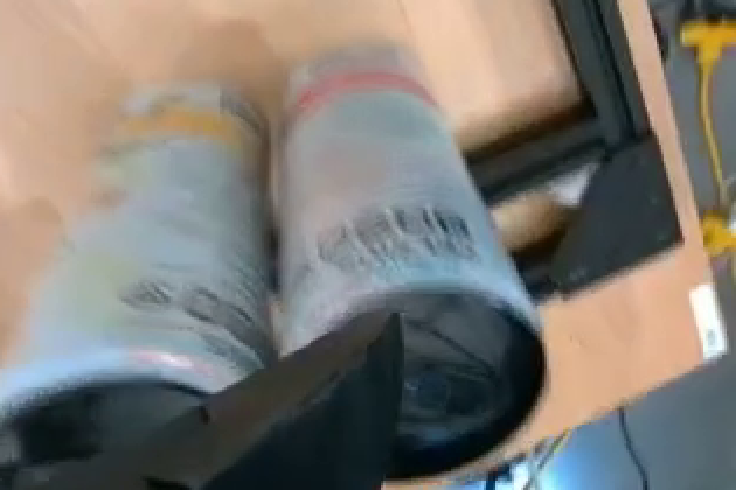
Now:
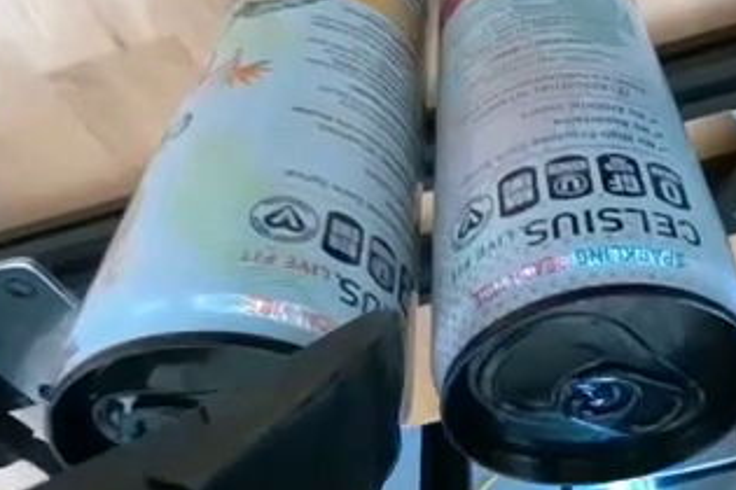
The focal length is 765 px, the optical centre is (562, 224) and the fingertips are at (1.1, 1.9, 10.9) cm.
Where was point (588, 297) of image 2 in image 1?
[392, 306]
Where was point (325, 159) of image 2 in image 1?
[185, 253]
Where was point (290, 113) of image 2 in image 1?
[154, 223]
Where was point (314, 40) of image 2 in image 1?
[169, 168]
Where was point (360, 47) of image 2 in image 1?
[211, 171]
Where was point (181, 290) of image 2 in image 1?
[72, 355]
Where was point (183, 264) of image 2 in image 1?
[72, 337]
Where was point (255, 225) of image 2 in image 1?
[130, 302]
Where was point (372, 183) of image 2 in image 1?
[226, 267]
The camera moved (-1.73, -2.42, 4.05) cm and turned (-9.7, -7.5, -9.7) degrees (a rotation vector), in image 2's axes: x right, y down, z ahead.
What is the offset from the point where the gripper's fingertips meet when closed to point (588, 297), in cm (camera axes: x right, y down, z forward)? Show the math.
In image 1: (392, 306)
Lens distortion: small
Corrected for the turn = (392, 306) rotated by (9.7, 7.5, 9.7) degrees = (494, 155)
Disparity in y = 155 - 297 = -142 px
Pixels from centre = 155 - 224 = -69 px
Depth = (focal length × move down - pixels from centre × move ahead) / disparity = (765 × (-2.42) - (-69) × 4.05) / (-142) = (-1851.3 - (-279.45)) / (-142) = -1571.85 / (-142) = 11.1 cm
Right of the camera = (x - centre x) × depth / focal length = (588 - 562) × 11.1 / 765 = 0.4 cm
Down from the camera = (y - centre y) × depth / focal length = (297 - 224) × 11.1 / 765 = 1.1 cm
From the fingertips = (right, down, depth) - fingertips = (0.4, 1.1, 11.1) - (1.1, 1.9, 10.9) = (-0.7, -0.8, 0.2) cm
Between the fingers? yes
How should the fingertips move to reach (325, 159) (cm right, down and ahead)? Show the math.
In image 1: (185, 253)
Lens distortion: small
Corrected for the turn = (185, 253) rotated by (9.7, 7.5, 9.7) degrees = (309, 72)
Disparity in y = 72 - 159 = -87 px
Pixels from centre = 72 - 224 = -152 px
Depth = (focal length × move down - pixels from centre × move ahead) / disparity = (765 × (-2.42) - (-152) × 4.05) / (-87) = (-1851.3 - (-615.6)) / (-87) = -1235.7 / (-87) = 14.2 cm
Right of the camera = (x - centre x) × depth / focal length = (325 - 562) × 14.2 / 765 = -4.4 cm
Down from the camera = (y - centre y) × depth / focal length = (159 - 224) × 14.2 / 765 = -1.2 cm
From the fingertips = (right, down, depth) - fingertips = (-4.4, -1.2, 14.2) - (1.1, 1.9, 10.9) = (-5.5, -3.1, 3.3) cm
Between the fingers? no
